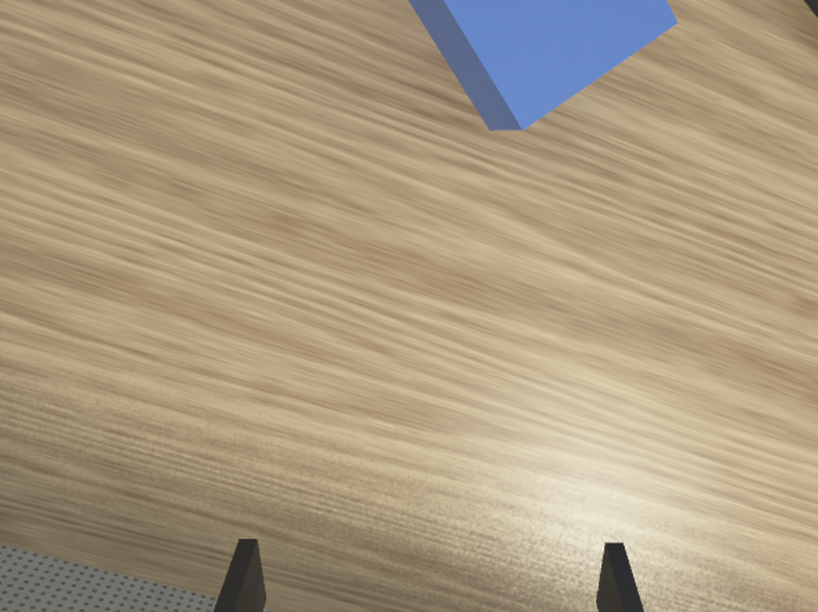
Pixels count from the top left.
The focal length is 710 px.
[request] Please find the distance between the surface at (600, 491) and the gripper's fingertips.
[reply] 20.2 cm
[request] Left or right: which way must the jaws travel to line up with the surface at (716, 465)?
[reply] right
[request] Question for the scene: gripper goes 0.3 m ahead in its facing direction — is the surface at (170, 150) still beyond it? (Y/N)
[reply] N
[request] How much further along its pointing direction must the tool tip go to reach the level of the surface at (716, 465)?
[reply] 15.8 cm
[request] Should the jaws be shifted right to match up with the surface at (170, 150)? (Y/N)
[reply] N
